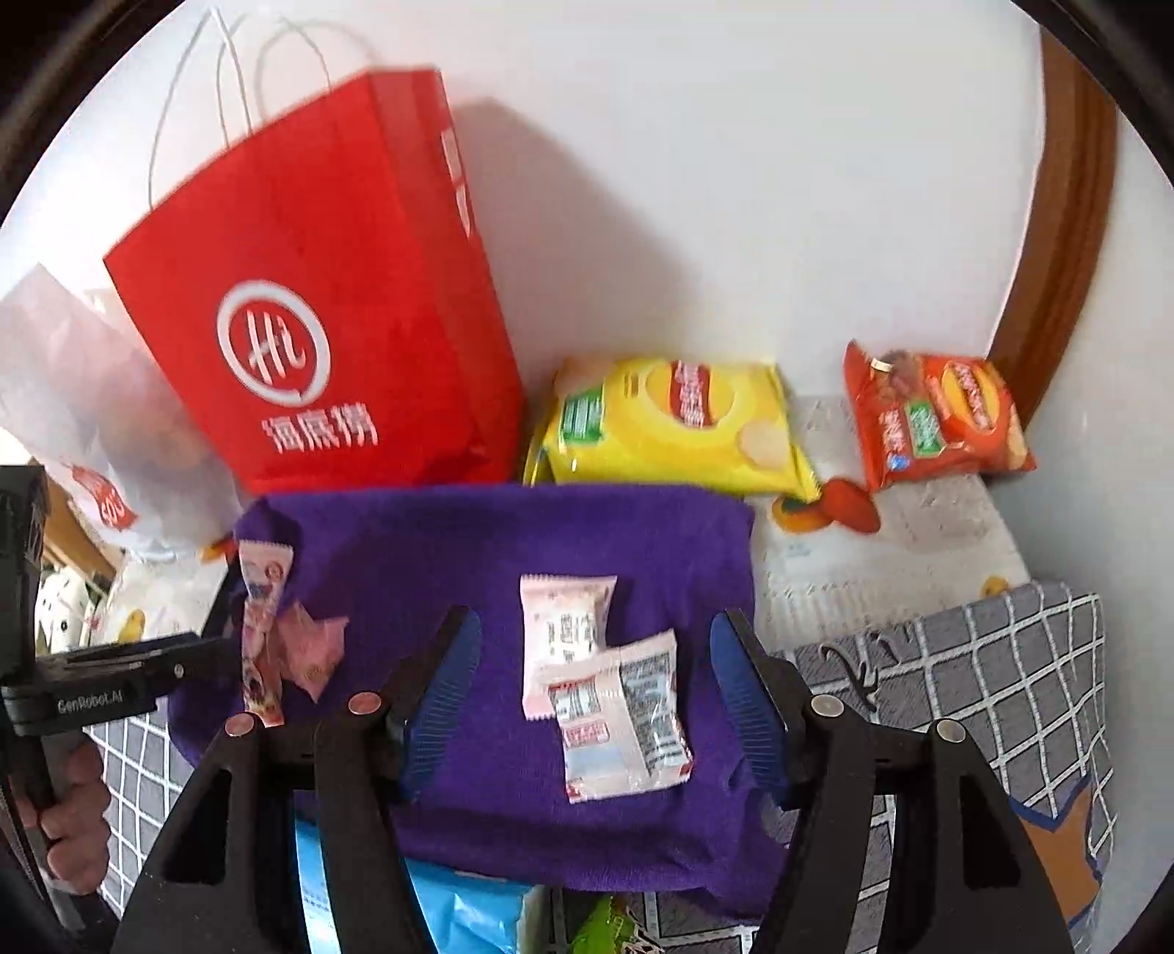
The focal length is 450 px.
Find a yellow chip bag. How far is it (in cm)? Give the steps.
Location: (676, 425)
Opposite edges: (545, 415), (792, 432)
Size in pixels = sqrt((792 - 545)**2 + (432 - 415)**2) = 248 px
Actual size ~ 16.4 cm
Distance = focal length * actual size / size in pixels = 450 * 16.4 / 248 = 29.8 cm
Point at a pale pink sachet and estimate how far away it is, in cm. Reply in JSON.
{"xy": [565, 635], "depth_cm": 21.8}
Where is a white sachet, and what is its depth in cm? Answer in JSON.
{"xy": [624, 722], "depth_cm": 17.9}
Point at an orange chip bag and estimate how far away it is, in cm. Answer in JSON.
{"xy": [938, 417], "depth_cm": 26.9}
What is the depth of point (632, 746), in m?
0.17
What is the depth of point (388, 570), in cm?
26.9
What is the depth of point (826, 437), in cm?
32.3
